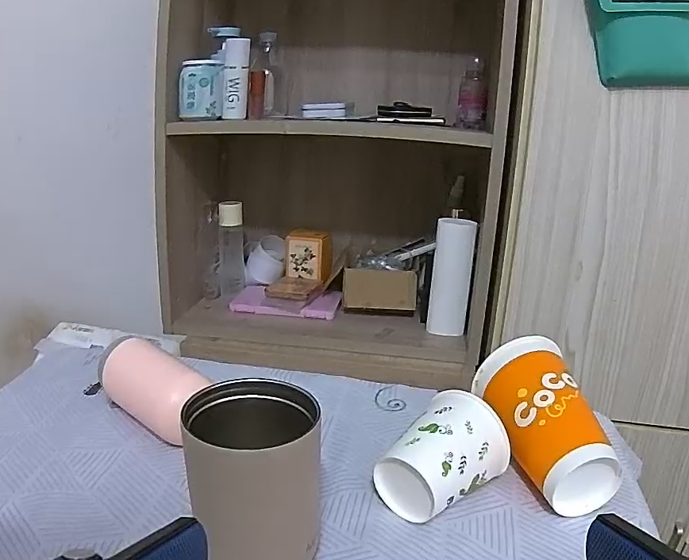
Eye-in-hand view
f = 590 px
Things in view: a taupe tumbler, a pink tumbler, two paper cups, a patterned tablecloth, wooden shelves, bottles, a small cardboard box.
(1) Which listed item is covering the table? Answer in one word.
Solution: Tablecloth
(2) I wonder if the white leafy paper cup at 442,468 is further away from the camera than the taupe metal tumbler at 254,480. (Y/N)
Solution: Y
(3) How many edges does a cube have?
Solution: A cube has twelve edges.
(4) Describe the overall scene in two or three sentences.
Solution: Several drinking vessels sit on a table with a pale patterned cloth, some upright and some lying over. Behind the table is a wooden shelf unit holding bottles, small boxes and other household items. A plain pale wall is on the left and light wood-grain panels are on the right.
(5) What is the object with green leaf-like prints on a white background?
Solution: A paper cup
